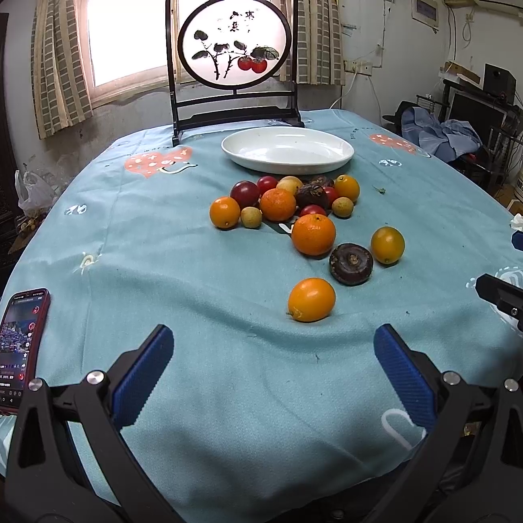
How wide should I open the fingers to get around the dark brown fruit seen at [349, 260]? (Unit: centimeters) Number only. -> 4.3
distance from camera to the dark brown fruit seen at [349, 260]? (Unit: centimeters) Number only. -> 22.6
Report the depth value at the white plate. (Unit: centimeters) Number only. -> 47.8
